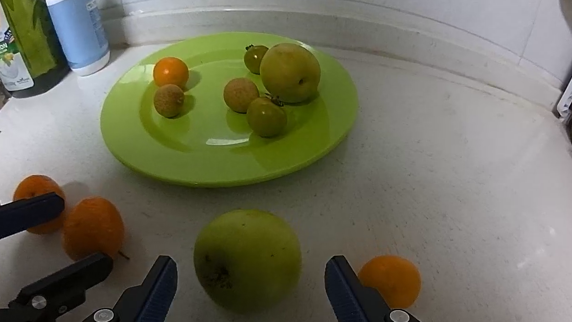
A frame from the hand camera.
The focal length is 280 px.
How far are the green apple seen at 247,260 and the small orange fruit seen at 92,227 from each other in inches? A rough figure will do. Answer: 3 inches
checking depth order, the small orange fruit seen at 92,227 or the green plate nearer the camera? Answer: the small orange fruit
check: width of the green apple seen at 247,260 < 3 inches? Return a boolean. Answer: true
